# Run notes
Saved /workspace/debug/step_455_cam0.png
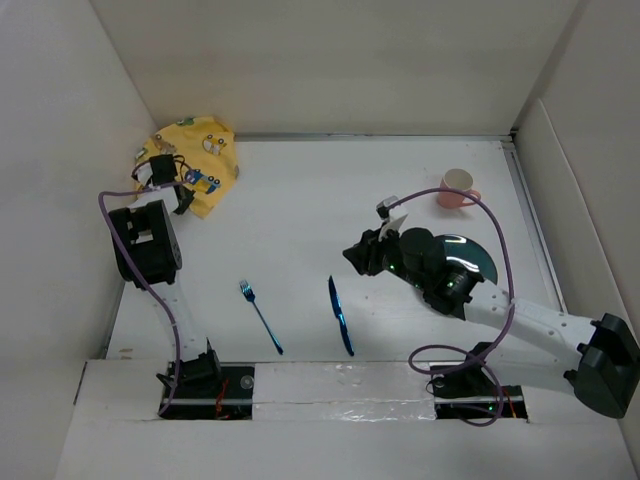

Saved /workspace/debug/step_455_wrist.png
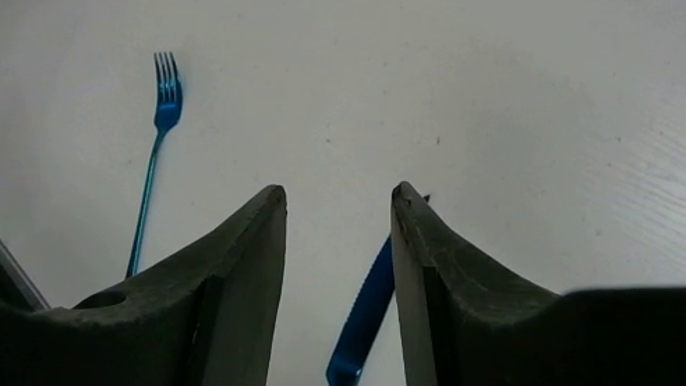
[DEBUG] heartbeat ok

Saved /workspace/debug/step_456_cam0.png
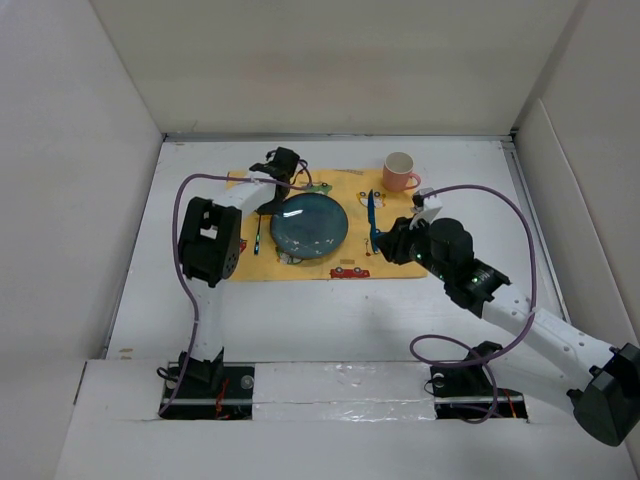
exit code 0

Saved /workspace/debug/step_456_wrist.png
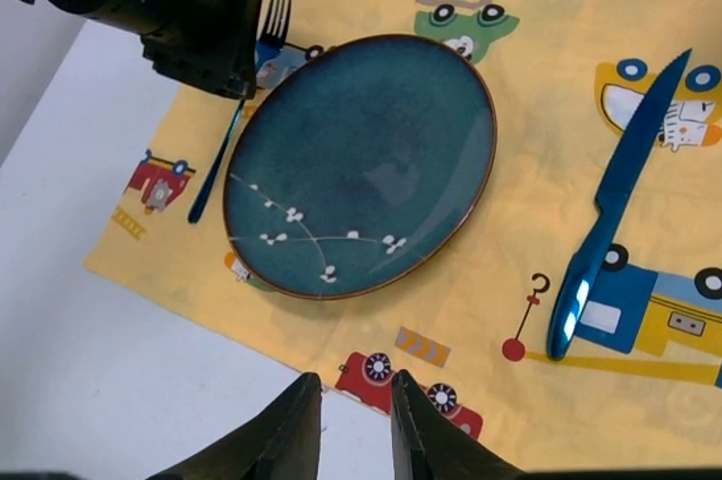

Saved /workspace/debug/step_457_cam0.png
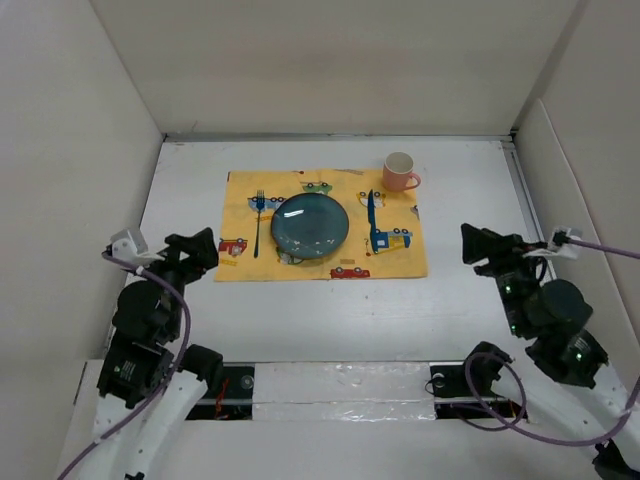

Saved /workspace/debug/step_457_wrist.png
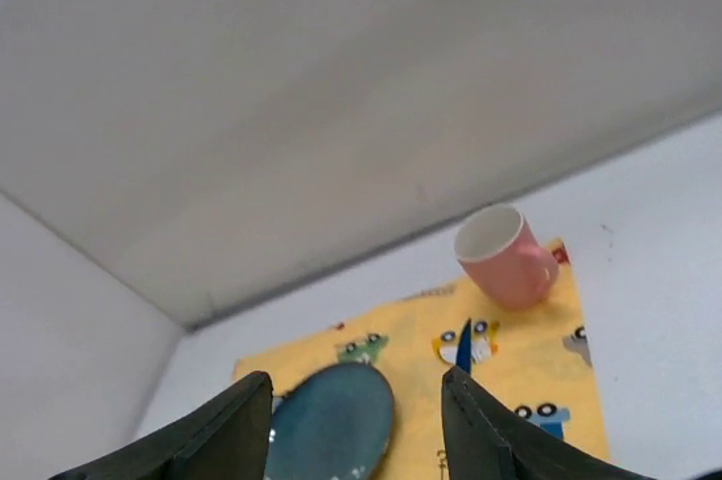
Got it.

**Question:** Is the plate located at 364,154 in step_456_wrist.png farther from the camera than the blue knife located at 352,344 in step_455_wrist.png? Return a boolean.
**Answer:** true

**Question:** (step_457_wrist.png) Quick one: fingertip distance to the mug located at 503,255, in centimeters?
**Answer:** roughly 40.1 cm

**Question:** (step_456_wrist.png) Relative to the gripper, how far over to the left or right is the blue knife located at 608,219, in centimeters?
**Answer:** 14.7 cm right

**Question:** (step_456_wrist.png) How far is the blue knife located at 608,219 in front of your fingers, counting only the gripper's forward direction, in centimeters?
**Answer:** roughly 16.1 cm

